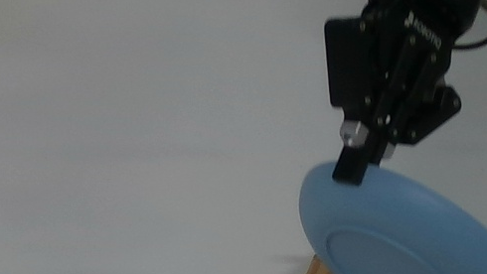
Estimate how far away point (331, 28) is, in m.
0.578
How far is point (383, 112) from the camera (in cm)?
59.1
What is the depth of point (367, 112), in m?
0.589
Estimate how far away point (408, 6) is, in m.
0.590
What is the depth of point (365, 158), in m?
0.590
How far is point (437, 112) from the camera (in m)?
0.623
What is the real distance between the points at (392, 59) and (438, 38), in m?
0.050
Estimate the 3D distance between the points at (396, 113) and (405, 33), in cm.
5.3
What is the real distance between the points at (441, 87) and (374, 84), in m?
0.070
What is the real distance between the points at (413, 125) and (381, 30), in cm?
7.2
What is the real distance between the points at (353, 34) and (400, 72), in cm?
4.7
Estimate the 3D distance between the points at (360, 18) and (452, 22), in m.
0.077
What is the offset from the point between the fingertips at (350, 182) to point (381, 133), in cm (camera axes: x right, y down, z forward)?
2.1, -3.3, 0.0
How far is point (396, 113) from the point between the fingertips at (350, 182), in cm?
5.5
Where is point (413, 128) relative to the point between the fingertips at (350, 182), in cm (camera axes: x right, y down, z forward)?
4.6, -3.8, 1.0
